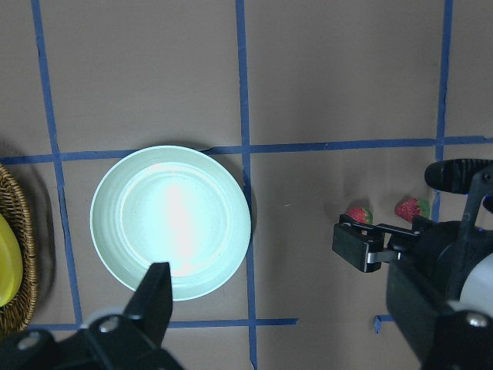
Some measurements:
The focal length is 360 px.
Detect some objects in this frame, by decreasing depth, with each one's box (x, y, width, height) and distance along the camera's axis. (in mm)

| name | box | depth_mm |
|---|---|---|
| brown wicker basket | [0, 164, 38, 175] | 465 |
| white plate | [90, 146, 161, 155] | 454 |
| yellow fruit | [0, 214, 23, 93] | 434 |

